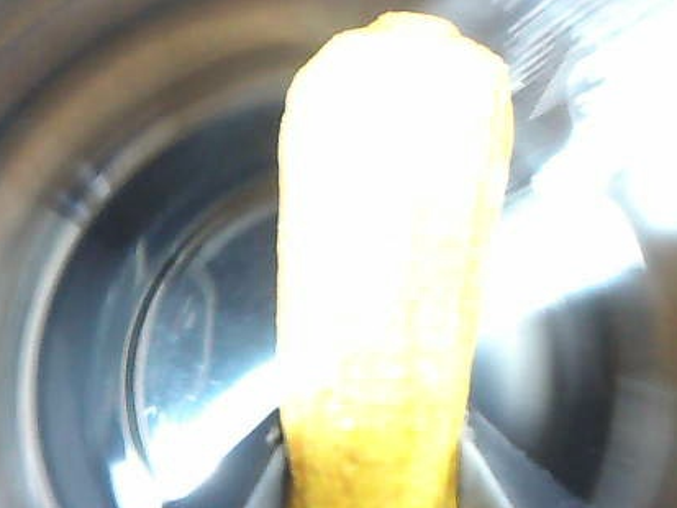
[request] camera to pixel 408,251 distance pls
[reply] 4.6 inches
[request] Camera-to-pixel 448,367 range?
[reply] 4.9 inches
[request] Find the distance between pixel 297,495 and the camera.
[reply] 5.3 inches
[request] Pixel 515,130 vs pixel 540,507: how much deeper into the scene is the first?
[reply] 5.2 inches
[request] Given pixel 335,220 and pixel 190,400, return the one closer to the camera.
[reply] pixel 335,220
